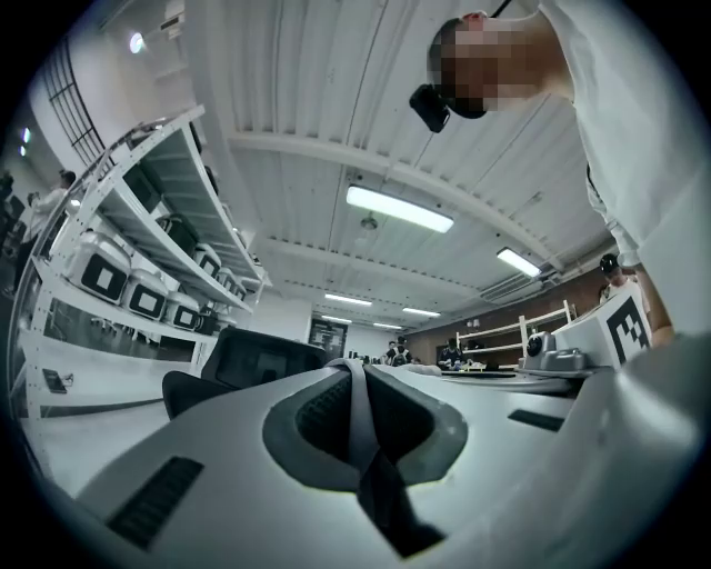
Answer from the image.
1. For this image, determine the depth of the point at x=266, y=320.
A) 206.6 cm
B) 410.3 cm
B)
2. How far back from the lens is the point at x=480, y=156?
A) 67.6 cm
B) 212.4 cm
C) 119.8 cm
C)
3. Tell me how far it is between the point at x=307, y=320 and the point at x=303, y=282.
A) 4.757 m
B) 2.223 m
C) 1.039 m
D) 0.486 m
C)
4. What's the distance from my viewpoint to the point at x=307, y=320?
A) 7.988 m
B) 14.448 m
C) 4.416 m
C)
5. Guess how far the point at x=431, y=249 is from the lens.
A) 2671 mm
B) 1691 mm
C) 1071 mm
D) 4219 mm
A)
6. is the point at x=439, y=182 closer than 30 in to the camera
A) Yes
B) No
B)
